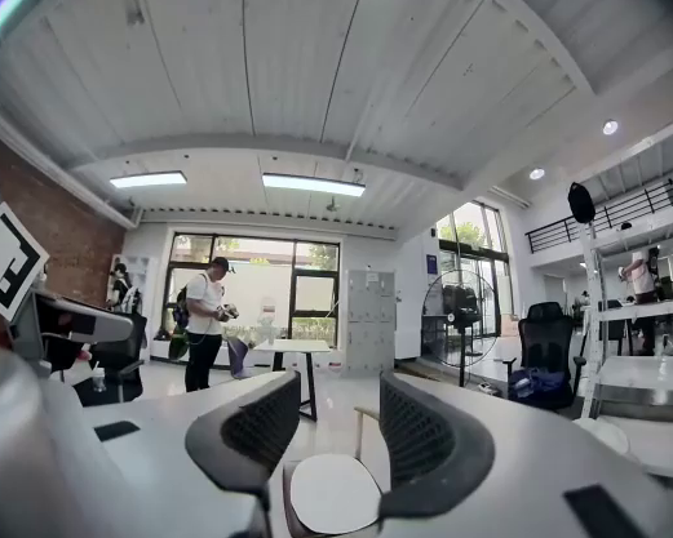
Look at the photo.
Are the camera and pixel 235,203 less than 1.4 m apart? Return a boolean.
False

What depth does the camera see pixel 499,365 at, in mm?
2294 mm.

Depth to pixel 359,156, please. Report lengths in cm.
214.2 cm.

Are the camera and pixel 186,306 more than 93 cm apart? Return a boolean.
True

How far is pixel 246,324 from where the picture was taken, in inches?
143.4 in.

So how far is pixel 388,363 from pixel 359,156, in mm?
3398 mm.

